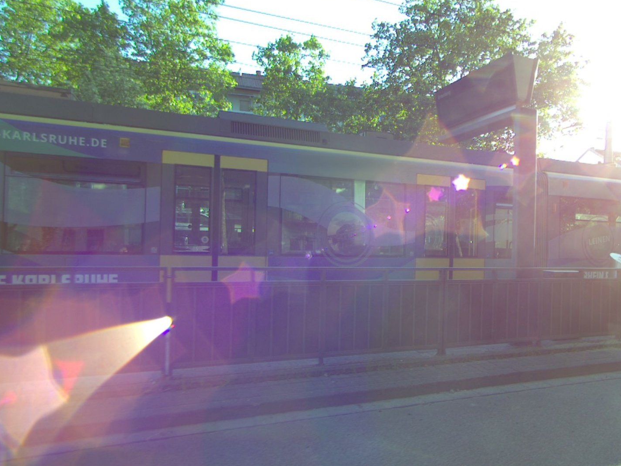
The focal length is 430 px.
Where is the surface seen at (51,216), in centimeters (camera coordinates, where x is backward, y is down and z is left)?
(-592, -21, 340)

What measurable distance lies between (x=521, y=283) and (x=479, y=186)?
3.35 m

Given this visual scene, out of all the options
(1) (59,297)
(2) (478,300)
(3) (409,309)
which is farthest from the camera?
(2) (478,300)

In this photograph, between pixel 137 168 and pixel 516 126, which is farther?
pixel 137 168

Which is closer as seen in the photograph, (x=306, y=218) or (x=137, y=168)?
(x=137, y=168)

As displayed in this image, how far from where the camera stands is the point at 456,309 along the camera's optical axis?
477 cm

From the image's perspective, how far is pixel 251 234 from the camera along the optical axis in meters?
6.80

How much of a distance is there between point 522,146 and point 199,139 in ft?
14.6

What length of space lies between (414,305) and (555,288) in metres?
2.04

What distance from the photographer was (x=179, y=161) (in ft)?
21.2

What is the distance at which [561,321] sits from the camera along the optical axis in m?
5.26

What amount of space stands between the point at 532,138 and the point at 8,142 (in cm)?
655

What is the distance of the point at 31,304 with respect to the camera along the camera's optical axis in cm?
353

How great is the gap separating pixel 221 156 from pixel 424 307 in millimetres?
3724

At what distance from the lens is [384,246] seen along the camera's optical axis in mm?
7410

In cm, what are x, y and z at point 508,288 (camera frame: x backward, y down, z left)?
(-498, 63, -236)

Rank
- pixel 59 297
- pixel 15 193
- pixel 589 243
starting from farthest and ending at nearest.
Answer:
pixel 589 243 → pixel 15 193 → pixel 59 297

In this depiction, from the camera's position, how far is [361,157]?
7.31 meters

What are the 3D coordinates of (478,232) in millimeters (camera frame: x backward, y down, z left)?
(-8056, -10, -3212)

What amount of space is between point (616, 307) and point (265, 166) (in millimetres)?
5369

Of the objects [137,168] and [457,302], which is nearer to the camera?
[457,302]

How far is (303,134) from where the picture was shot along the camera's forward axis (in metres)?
7.19

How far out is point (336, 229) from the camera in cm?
710
